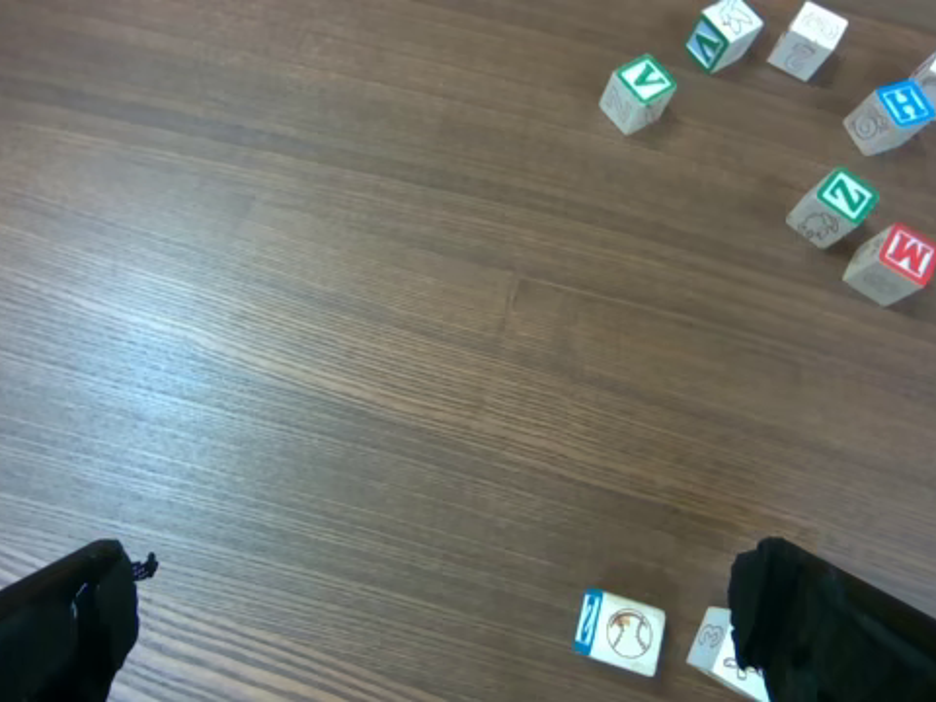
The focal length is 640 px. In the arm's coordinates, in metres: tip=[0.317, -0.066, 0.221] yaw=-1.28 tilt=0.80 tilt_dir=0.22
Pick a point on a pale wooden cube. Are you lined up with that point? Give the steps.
Pale wooden cube: at (619, 636)
Where the gripper would land if it went straight down: (409, 576)
Gap right in the image ≈ 0.094 m
Gap up in the image ≈ -0.026 m
Image right, in the arm's axes = (cos(yaw), sin(yaw)) = (cos(-1.28), sin(-1.28)) = (0.287, -0.958)
Image up, in the arm's axes = (-sin(yaw), cos(yaw)) = (0.958, 0.287)
Move = gap right * image right + gap up * image up = 0.094 * (0.287, -0.958) + (-0.026) * (0.958, 0.287) = (0.002, -0.098) m
Target = tip + move = (0.317, -0.066) + (0.002, -0.098) = (0.319, -0.164) m
Length of the move = sqrt(0.002^2 + (-0.098)^2) = 0.098 m
Lined up (within 0.02 m)? 0.098 >= 0.02, so no
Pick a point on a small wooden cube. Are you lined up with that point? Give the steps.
Small wooden cube: at (892, 266)
Where the gripper would land if it went straight down: (409, 576)
Gap right in the image ≈ 0.268 m
Gap up in the image ≈ 0.165 m
Image right, in the arm's axes = (cos(yaw), sin(yaw)) = (cos(-1.28), sin(-1.28)) = (0.287, -0.958)
Image up, in the arm's axes = (-sin(yaw), cos(yaw)) = (0.958, 0.287)
Move = gap right * image right + gap up * image up = 0.268 * (0.287, -0.958) + 0.165 * (0.958, 0.287) = (0.235, -0.209) m
Target = tip + move = (0.317, -0.066) + (0.235, -0.209) = (0.552, -0.275) m
Length of the move = sqrt(0.235^2 + (-0.209)^2) = 0.314 m
Lined up (within 0.02 m)? 0.314 >= 0.02, so no
